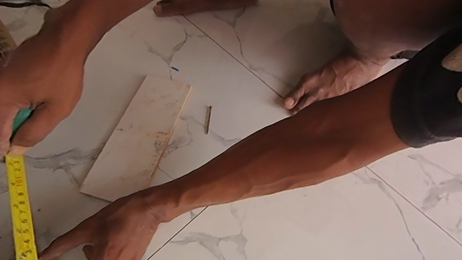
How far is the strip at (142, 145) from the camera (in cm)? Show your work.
Edges: (177, 81), (106, 200)
Actual span ≈ 23.0 cm
Span in pixels = √((177 − 106)² + (200 − 81)²) = 139 px
Focal length ≈ 230 px
Distance = focal length × actual span / span in pixels = 230 × 23.0 / 139 = 38.1 cm
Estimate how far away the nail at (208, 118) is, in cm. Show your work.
Edges: (210, 105), (205, 134)
Actual span ≈ 5.1 cm
Span in pixels = √((210 − 205)² + (134 − 105)²) = 29 px
Distance = focal length × actual span / span in pixels = 230 × 5.1 / 29 = 40.4 cm
